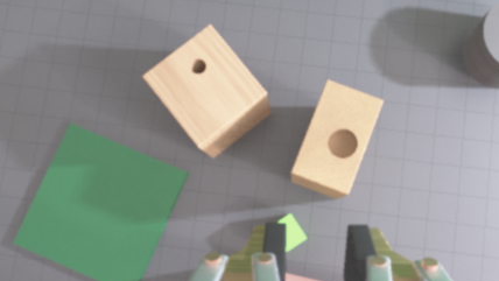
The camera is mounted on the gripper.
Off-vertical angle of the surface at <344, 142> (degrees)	90°
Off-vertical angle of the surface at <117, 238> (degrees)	90°
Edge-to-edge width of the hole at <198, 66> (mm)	11 mm
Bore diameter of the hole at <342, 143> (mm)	20 mm
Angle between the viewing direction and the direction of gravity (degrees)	12°
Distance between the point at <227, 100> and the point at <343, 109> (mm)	80 mm
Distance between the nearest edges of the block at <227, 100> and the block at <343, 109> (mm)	36 mm
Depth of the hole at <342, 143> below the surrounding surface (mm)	9 mm
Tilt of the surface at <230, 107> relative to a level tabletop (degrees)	0°
